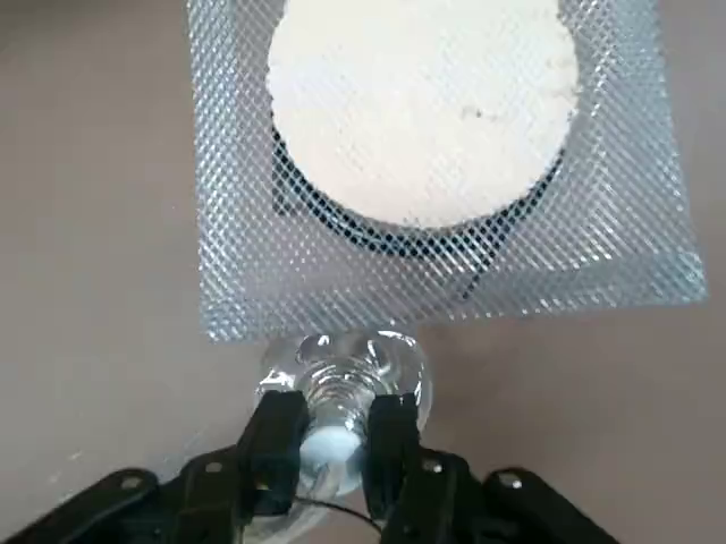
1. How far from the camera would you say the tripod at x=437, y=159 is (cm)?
about 11.5 centimeters
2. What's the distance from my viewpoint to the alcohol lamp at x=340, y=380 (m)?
about 0.150 meters
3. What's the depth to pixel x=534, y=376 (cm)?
about 23.8 centimeters
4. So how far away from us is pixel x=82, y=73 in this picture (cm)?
about 25.1 centimeters
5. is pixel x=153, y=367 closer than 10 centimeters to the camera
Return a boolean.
false
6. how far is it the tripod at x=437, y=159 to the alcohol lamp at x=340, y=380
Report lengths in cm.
about 8.0 centimeters
